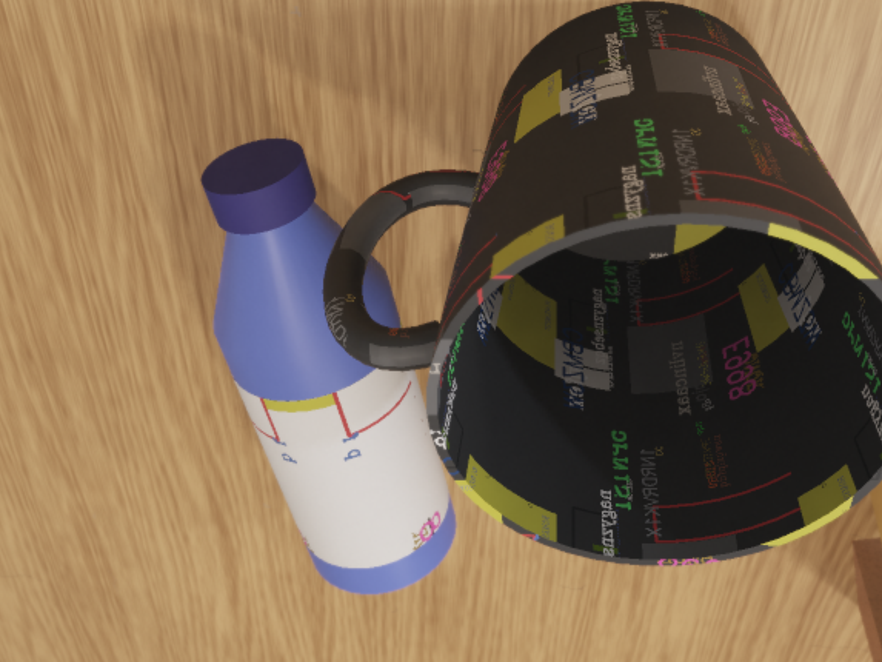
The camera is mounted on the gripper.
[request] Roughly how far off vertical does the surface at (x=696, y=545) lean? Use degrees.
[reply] 3
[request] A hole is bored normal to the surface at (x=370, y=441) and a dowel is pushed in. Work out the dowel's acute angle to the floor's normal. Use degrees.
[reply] 35
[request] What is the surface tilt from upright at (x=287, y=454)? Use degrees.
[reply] 65
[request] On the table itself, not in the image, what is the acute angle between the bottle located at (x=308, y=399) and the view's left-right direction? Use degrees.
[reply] 79
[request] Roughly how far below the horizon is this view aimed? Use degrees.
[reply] 50
